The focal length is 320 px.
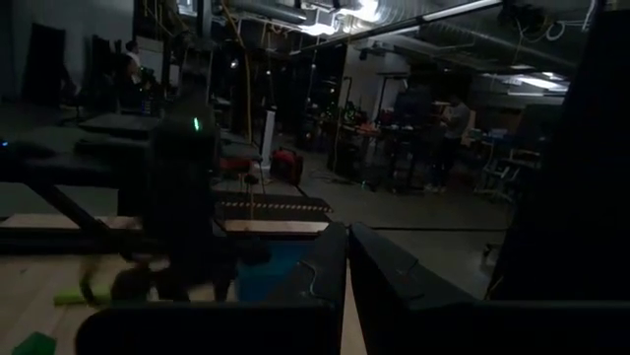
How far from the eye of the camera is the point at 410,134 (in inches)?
191.16

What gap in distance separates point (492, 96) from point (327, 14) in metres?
2.989

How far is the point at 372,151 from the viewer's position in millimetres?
5054

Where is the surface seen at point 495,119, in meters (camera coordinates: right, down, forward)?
(2.934, -0.970, 5.239)

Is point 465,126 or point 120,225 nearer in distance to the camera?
point 120,225

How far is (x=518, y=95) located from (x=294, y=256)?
5763 millimetres

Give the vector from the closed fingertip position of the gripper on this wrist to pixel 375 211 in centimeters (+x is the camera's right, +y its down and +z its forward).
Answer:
(68.4, 37.2, 372.6)

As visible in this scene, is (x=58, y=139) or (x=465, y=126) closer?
(x=58, y=139)

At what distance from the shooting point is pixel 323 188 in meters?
4.397

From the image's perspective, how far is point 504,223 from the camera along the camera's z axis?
4250mm

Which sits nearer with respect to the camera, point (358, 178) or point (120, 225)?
point (120, 225)

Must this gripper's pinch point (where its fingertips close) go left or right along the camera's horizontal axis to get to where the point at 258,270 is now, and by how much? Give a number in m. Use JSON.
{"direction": "left", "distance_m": 0.122}

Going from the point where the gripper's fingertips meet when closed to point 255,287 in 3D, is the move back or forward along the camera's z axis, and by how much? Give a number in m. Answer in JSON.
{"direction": "forward", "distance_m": 0.406}

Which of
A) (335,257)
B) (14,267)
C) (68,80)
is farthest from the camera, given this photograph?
(68,80)

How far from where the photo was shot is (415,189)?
506.8 cm

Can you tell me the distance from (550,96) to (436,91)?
1754 millimetres

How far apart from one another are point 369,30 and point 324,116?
152.7 cm

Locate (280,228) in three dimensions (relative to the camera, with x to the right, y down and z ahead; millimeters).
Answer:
(-98, 130, 843)

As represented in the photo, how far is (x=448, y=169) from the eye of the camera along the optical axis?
5.137m

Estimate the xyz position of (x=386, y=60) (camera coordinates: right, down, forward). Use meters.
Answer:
(1.158, -1.983, 5.366)

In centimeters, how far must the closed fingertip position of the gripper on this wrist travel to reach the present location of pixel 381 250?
2.9

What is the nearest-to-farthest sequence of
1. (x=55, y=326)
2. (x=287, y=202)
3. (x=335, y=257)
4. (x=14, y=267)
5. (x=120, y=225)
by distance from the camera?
(x=335, y=257), (x=55, y=326), (x=14, y=267), (x=120, y=225), (x=287, y=202)

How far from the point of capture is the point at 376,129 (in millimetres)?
5036

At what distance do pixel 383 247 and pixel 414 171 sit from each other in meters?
5.158

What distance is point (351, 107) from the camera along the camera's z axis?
5.459 meters

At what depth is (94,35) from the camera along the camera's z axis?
436.0cm

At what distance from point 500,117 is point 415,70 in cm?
158.8
